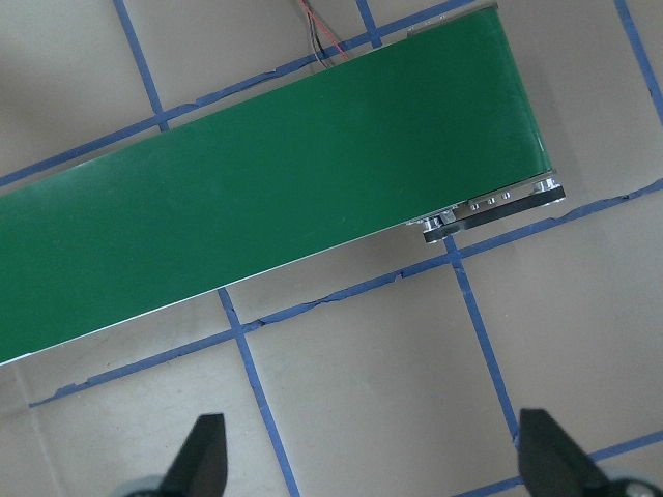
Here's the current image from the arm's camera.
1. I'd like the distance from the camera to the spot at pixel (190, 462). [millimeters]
About 117 millimeters.
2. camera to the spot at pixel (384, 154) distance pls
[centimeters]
About 42 centimeters.
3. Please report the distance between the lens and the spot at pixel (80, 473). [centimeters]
About 53 centimeters.
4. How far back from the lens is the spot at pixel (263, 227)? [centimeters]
About 43 centimeters.
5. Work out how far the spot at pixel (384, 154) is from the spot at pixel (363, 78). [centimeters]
About 7 centimeters.
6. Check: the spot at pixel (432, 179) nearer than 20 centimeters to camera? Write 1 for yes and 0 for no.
0
